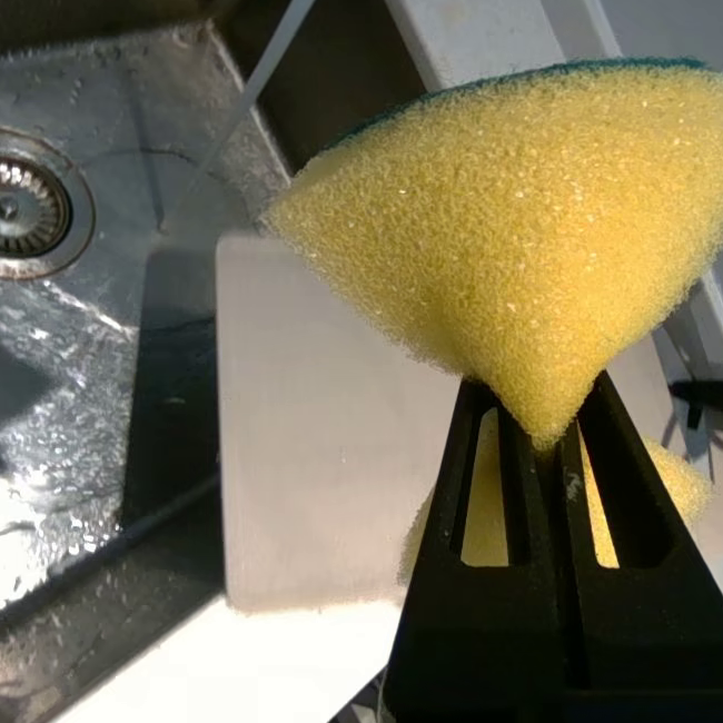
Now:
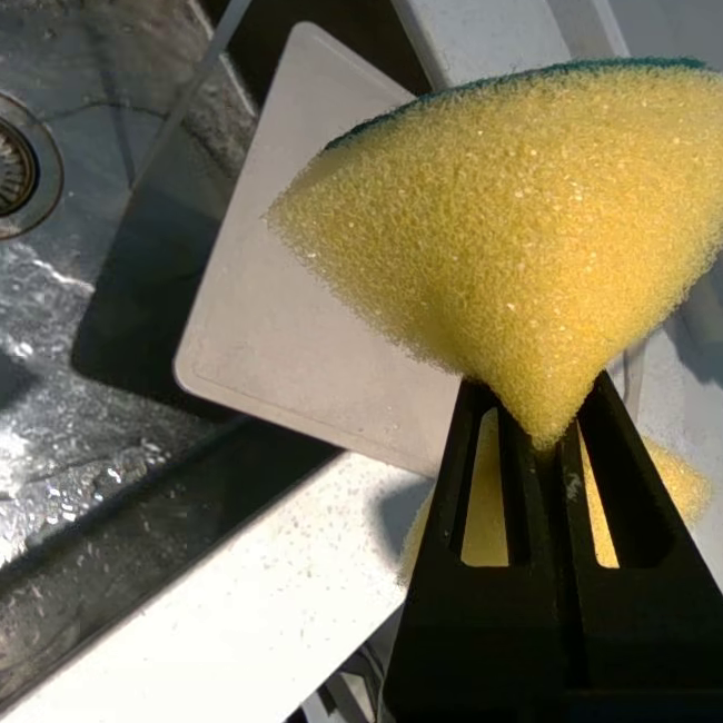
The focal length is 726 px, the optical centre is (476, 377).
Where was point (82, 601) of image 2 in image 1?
[100, 631]
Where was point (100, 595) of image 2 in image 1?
[118, 626]
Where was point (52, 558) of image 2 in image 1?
[72, 588]
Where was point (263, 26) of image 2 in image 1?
[291, 80]
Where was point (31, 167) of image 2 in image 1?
[65, 209]
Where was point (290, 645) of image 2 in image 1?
[300, 682]
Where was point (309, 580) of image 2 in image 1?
[320, 617]
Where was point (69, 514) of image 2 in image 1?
[90, 545]
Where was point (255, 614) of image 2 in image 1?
[266, 650]
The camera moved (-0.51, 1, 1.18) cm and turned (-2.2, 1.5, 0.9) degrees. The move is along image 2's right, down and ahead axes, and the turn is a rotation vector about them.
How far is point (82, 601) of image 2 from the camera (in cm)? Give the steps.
Same point in image 1: (100, 631)
Lens distortion: small
Corrected for the turn = (100, 631) rotated by (2.2, -1.5, -0.9) degrees = (84, 609)
Parallax in y = 609 − 601 = 8 px, too small to triangulate
Depth ≈ 51.2 cm
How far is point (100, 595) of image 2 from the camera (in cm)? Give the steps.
Same point in image 1: (118, 626)
Lens distortion: small
Corrected for the turn = (118, 626) rotated by (2.2, -1.5, -0.9) degrees = (103, 604)
Parallax in y = 604 − 595 = 9 px, too small to triangulate
Depth ≈ 51.8 cm
